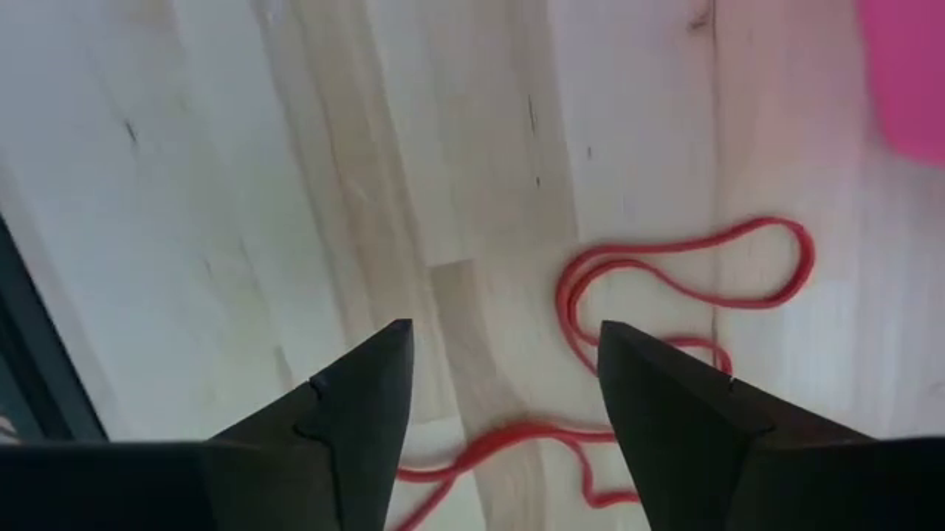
Q: gripper has to go left to reach the pink bin at (894, 31)?
A: No
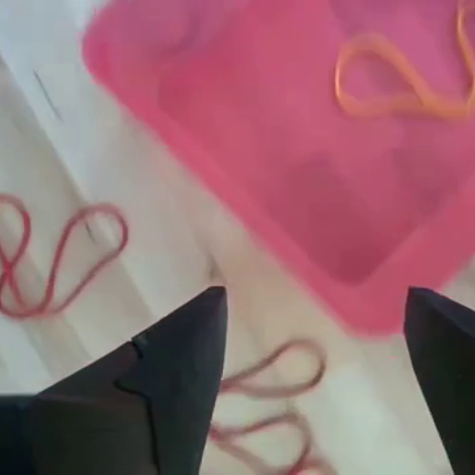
Q: gripper has to go left to reach the pink bin at (375, 197)?
A: No
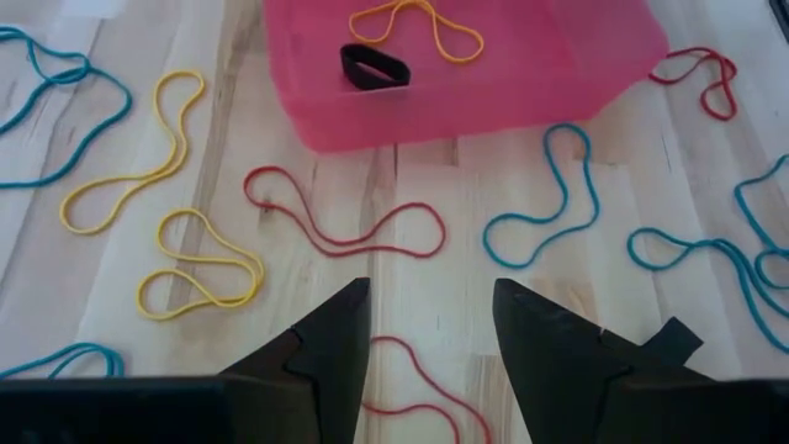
Q: gripper has to go left to reach the pink bin at (571, 48)?
A: No
